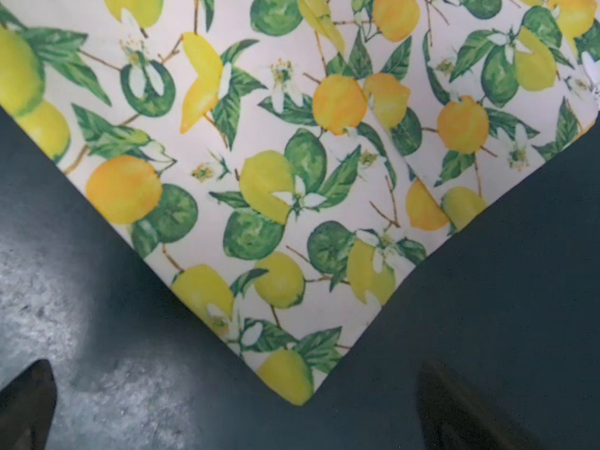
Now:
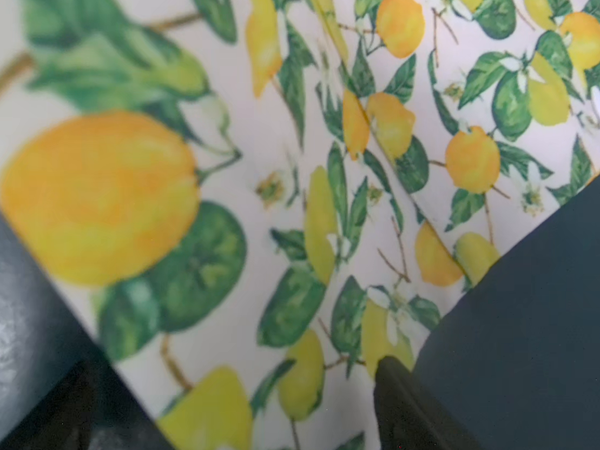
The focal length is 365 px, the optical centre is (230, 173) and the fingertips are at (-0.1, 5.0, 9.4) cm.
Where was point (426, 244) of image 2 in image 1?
[417, 197]
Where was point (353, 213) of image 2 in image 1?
[337, 175]
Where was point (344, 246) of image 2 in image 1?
[309, 200]
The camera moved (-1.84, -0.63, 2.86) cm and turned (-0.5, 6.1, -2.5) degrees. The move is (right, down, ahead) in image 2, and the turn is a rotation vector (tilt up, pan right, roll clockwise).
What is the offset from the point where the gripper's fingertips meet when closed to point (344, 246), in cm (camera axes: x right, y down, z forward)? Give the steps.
In image 1: (309, 200)
Lens distortion: small
Corrected for the turn = (309, 200) rotated by (0.5, -6.1, 2.5) degrees = (268, 199)
Parallax in x = 268 - 344 = -76 px
Pixels from centre = 268 - 230 = 38 px
Depth = (focal length * move right - pixels from centre * move ahead) / parallax = (365 * (-1.84) - 38 * 2.86) / (-76) = (-671.6 - 108.68) / (-76) = -780.28 / (-76) = 10.3 cm
Right of the camera = (x - centre x) * depth / focal length = (344 - 230) * 10.3 / 365 = 3.2 cm
Down from the camera = (y - centre y) * depth / focal length = (246 - 173) * 10.3 / 365 = 2.1 cm
Offset = (right, down, depth) - fingertips = (3.2, 2.1, 10.3) - (-0.1, 5.0, 9.4) = (3.3, -2.9, 0.9) cm
Between the fingers? no
